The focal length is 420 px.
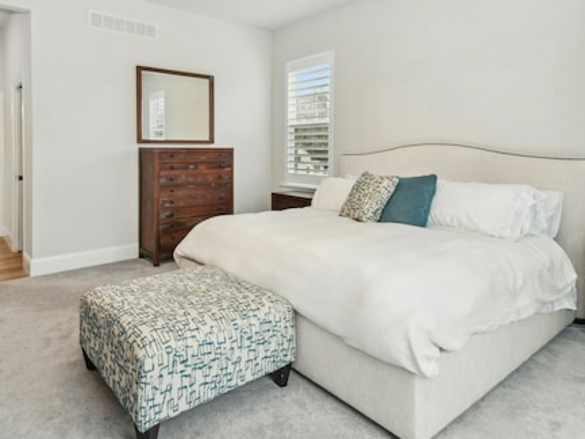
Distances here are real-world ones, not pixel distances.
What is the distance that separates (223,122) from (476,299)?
3.90 meters

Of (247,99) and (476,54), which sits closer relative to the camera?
(476,54)

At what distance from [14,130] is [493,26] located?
515 cm

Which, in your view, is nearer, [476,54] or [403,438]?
[403,438]

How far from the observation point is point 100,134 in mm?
4140

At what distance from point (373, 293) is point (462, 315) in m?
0.41

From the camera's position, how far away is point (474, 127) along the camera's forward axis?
12.3 feet

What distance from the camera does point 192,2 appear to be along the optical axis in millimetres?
4359

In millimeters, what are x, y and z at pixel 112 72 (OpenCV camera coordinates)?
(-1881, -1540, 4151)

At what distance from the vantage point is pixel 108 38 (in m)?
4.08

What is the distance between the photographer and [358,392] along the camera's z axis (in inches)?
79.0

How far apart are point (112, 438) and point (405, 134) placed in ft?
11.6

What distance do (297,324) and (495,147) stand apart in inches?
94.6

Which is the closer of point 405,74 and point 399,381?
point 399,381

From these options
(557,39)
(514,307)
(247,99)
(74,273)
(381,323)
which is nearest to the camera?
(381,323)

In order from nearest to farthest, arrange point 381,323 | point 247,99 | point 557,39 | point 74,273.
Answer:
point 381,323
point 557,39
point 74,273
point 247,99

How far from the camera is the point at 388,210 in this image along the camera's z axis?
10.6ft

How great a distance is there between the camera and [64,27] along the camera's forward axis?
3770 millimetres

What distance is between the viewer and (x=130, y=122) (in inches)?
171

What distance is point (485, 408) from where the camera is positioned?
2.18 m

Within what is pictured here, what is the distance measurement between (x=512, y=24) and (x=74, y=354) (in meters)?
3.92

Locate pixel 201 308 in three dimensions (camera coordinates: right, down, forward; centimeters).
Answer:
(-42, 40, 193)

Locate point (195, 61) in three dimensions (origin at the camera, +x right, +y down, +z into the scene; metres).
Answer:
(-1.16, -1.88, 4.83)
